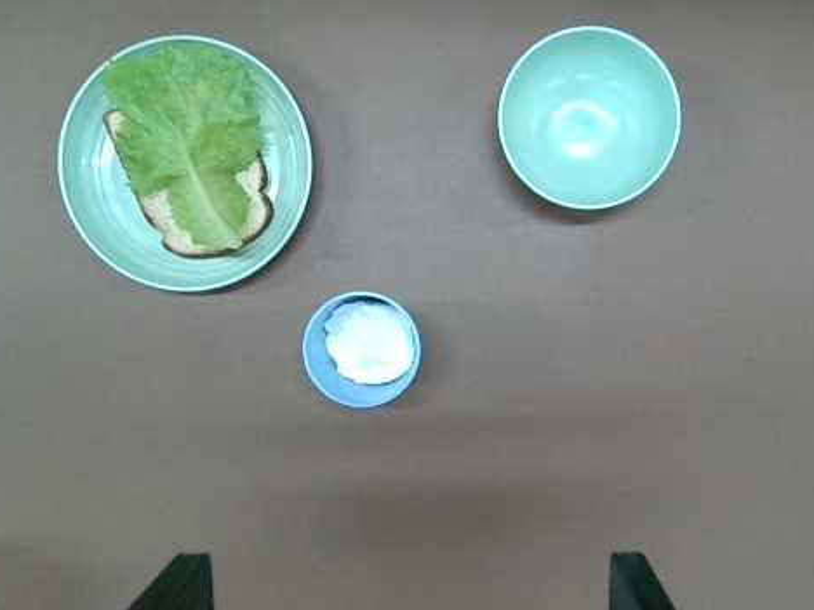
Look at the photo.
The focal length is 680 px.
- The pale green bowl at (592, 106) — how much sideways and how much up or down to line up (metres)?
- Right by 0.118 m / up by 0.193 m
- How far in front of the end effector tip, along its axis, is the pale green bowl at (592, 106) (metres)?
- 0.388 m
